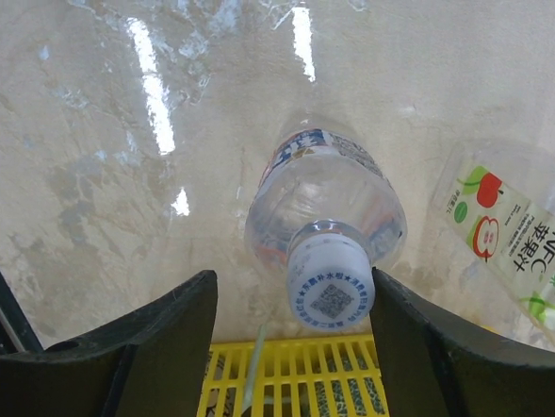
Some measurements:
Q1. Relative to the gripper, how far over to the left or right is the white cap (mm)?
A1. right by 13

